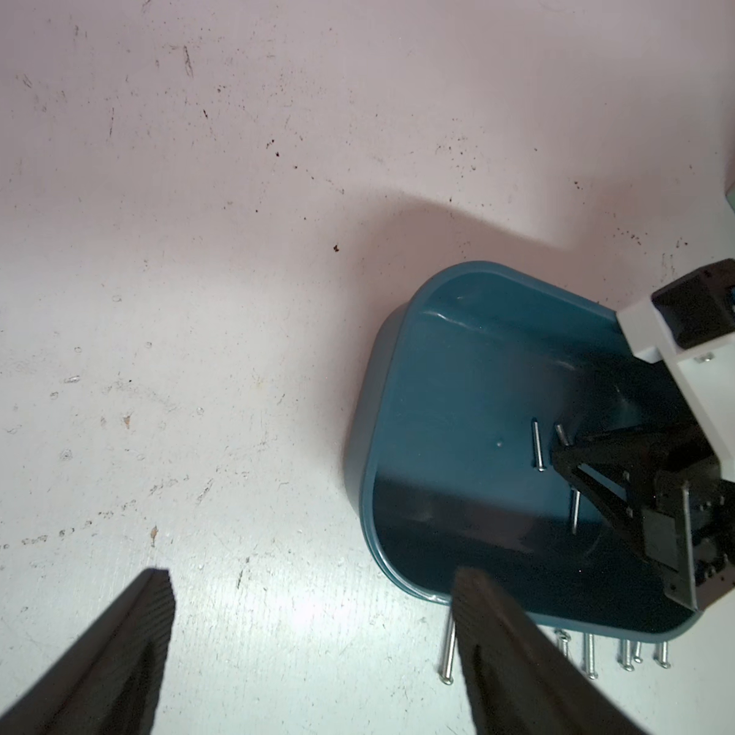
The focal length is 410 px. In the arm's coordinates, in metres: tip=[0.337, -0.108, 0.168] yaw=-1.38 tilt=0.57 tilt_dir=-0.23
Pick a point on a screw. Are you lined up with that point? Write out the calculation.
Screw: pixel (587, 649)
Spot straight below the gripper: (241, 464)
Gap right in the picture: about 0.255 m
Gap up in the picture: about -0.140 m
Picture right, in the arm's axes = (cos(yaw), sin(yaw)) = (cos(-1.38), sin(-1.38)) = (0.190, -0.982)
Picture up, in the arm's axes = (-sin(yaw), cos(yaw)) = (0.982, 0.190)
Move = gap right * picture right + gap up * picture up = 0.255 * (0.190, -0.982) + (-0.140) * (0.982, 0.190) = (-0.089, -0.277) m
Goal = tip + move = (0.337, -0.108) + (-0.089, -0.277) = (0.248, -0.385) m
Length of the move = sqrt((-0.089)^2 + (-0.277)^2) = 0.291 m
Lined up (within 0.02 m)? 0.291 >= 0.02, so no
